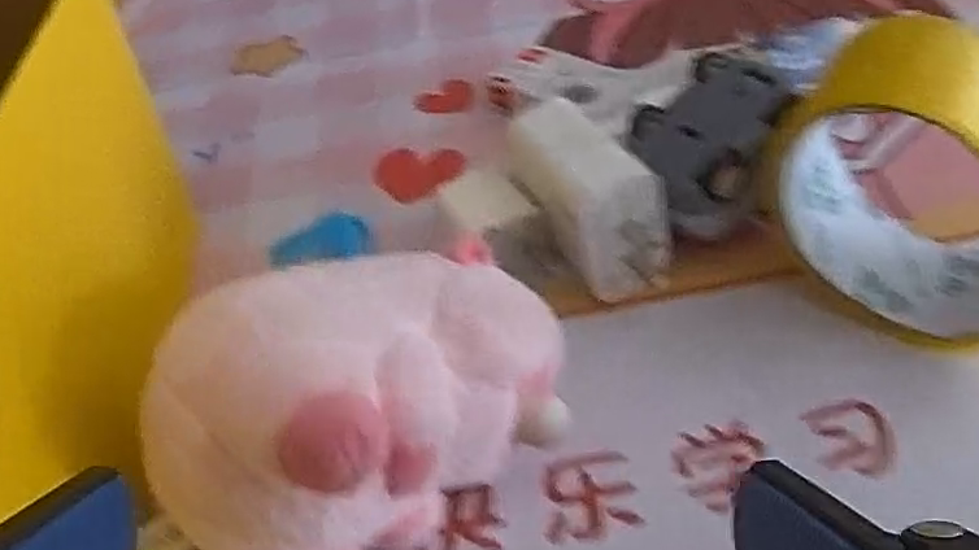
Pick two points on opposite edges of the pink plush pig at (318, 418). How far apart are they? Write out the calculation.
True size: about 9.9 cm
Endpoints: (186, 535), (492, 266)
Apparent size = sqrt((492 - 186)^2 + (535 - 266)^2) = 407 px
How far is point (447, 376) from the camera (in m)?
0.213
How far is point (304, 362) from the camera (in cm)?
19.4
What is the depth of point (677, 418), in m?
0.260
